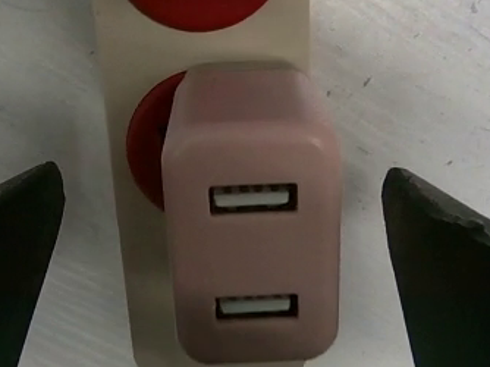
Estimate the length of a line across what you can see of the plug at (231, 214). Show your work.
Physical size ≈ 2.5 cm
Endpoints: (167, 217), (339, 210)
Size in pixels = √((339 - 167)² + (217 - 210)²) = 172 px
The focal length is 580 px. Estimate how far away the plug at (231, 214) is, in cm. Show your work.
Depth = focal length · physical size / size in pixels = 580 · 2.5 / 172 = 8.4 cm
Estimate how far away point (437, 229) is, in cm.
11.1
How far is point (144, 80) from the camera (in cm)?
12.4
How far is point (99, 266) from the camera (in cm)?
17.1
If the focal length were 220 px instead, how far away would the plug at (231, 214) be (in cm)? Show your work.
Depth = focal length · physical size / size in pixels = 220 · 2.5 / 172 = 3.2 cm
